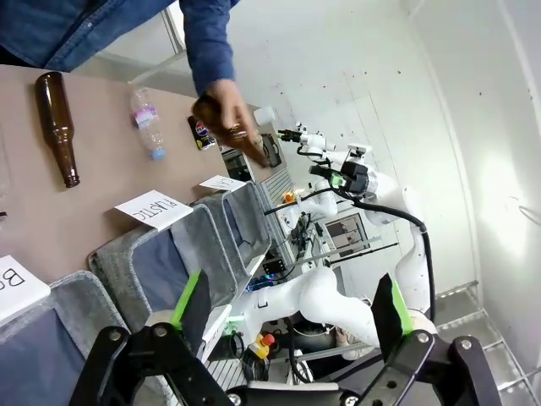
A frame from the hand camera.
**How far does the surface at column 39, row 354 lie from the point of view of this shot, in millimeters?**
That's 281 mm.

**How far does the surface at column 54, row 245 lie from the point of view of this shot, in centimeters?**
Roughly 37.0 cm.

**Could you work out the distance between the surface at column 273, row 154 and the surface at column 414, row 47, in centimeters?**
About 206.6 cm apart.

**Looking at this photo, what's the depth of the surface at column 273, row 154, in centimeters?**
Estimated at 259.4 cm.

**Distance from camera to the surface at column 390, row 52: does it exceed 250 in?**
No

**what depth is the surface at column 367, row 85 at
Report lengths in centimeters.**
Roughly 306.7 cm from the viewpoint.

